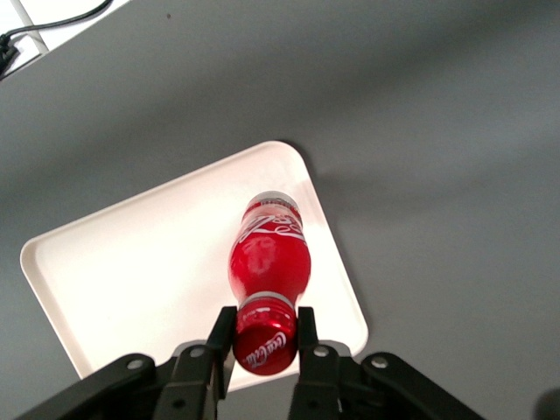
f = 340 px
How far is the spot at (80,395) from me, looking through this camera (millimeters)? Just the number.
88

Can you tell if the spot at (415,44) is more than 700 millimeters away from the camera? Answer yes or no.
no

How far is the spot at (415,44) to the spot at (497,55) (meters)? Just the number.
0.08

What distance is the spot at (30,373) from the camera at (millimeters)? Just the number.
447

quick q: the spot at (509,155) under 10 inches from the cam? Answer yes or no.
no

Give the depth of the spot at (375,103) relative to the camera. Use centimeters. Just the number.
35

